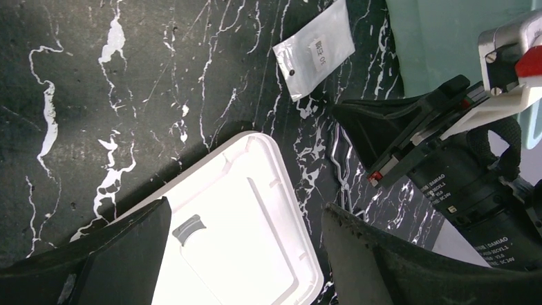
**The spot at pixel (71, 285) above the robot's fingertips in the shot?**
No.

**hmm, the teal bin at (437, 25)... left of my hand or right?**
Right for the teal bin at (437, 25).

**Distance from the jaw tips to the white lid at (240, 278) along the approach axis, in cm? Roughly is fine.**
About 4cm, forward only.

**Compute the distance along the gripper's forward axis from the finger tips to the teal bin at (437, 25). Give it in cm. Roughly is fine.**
Looks like 20cm.

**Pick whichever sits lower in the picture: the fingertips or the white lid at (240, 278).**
In the picture, the white lid at (240, 278) appears lower than the fingertips.

